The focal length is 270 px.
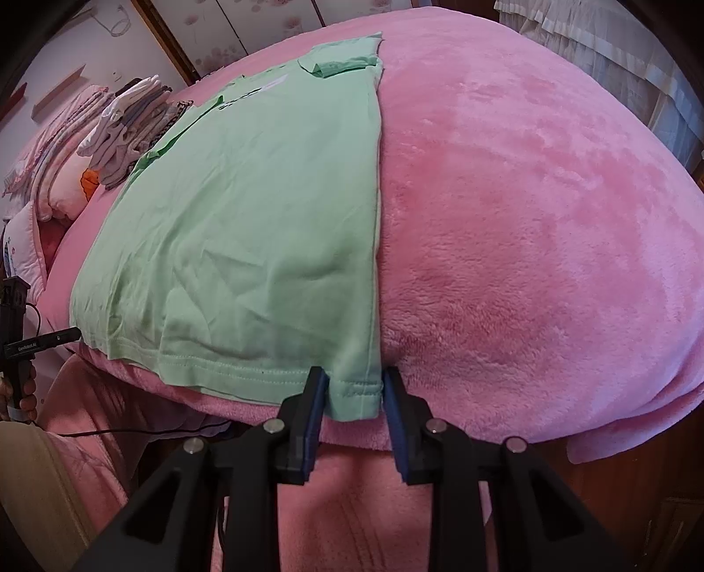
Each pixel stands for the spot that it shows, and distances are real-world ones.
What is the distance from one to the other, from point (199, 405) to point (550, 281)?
0.686ft

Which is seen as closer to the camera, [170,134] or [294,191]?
[294,191]

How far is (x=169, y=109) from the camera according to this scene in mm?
440

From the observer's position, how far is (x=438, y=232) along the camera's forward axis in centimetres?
10.4

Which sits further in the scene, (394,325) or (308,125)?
(308,125)

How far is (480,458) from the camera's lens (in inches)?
2.47

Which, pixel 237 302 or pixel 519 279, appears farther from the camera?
pixel 237 302

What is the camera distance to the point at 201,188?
18.2 centimetres

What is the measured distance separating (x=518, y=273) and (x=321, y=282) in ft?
0.267

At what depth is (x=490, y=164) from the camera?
0.351ft

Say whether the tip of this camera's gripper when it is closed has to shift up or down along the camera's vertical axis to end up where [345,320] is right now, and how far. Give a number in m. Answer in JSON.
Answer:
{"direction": "up", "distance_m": 0.030}

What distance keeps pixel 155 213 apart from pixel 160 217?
2.0 centimetres

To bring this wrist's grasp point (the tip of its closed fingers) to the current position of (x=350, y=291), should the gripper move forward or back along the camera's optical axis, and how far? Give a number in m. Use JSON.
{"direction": "back", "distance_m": 0.020}

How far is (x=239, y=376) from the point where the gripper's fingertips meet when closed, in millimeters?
64

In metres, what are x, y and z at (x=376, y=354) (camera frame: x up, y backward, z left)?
(-0.020, -0.104, -0.008)

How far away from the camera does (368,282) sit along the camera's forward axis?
0.106 meters

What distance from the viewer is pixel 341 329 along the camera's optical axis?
0.110 metres

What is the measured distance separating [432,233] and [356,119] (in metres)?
0.117

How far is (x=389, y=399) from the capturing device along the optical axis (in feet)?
0.315

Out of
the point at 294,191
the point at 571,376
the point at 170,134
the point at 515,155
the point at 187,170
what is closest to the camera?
the point at 571,376

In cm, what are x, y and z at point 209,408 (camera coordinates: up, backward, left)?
(-6.9, -14.8, 9.5)

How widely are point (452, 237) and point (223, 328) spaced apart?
0.393 ft

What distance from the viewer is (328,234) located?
11.7cm

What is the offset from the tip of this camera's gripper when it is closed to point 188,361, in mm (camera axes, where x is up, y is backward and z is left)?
(1, -13, 105)

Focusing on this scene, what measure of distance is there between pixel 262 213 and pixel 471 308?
11.8cm

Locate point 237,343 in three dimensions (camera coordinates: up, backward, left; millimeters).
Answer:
(-20, -128, 60)

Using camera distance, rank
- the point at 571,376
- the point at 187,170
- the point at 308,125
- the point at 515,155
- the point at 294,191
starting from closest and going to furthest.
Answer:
the point at 571,376 < the point at 515,155 < the point at 294,191 < the point at 308,125 < the point at 187,170
